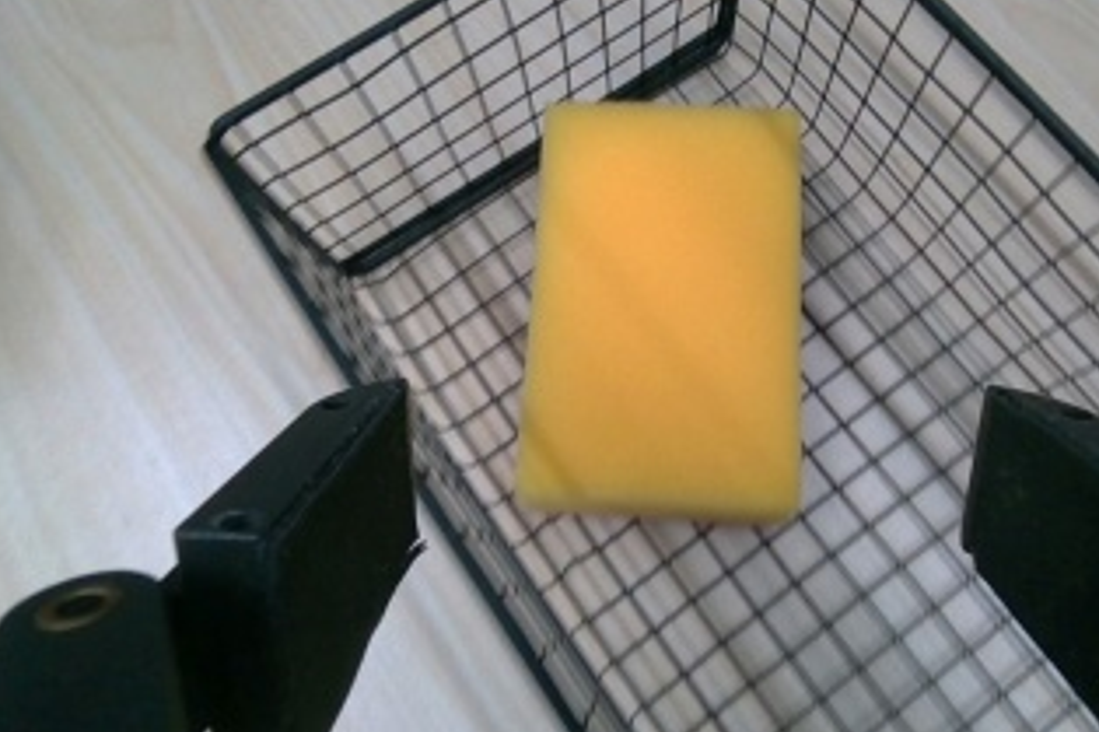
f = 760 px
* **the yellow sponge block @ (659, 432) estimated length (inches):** 4.2
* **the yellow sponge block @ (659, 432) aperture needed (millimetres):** 66
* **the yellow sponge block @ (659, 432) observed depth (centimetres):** 18.2
